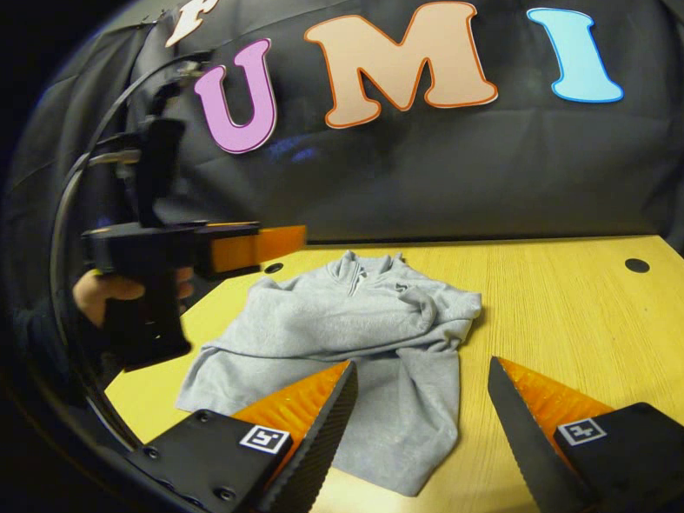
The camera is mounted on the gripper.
How much extra distance from the camera does the spot at pixel x=369, y=295 have compared with the folded-looking sleeve near x=329, y=323? Answer in mm. Just the number.
Answer: 94
In the actual world, the table near x=599, y=336 is how far from the folded-looking sleeve near x=329, y=323? Answer in mm. Just the number.
Answer: 374
Range to the table near x=599, y=336? Answer in mm. Just the number.
Answer: 235
What depth does the camera see the spot at pixel x=555, y=118 at? Answer in mm. Just the number.
Answer: 340
Find the distance between the spot at pixel x=360, y=69 and the camera. Answer in mm. Just the number.
Answer: 446
From the spot at pixel x=541, y=290, how far is the spot at pixel x=360, y=69? Answer in mm. Just the number.
Answer: 587
Estimate the true distance between the spot at pixel x=555, y=118 and the spot at pixel x=369, y=295. Answer in mm. Just the number.
Answer: 511
At what distance from the camera does the spot at pixel x=558, y=298 appear? Answer in mm. Just the number.
Answer: 332
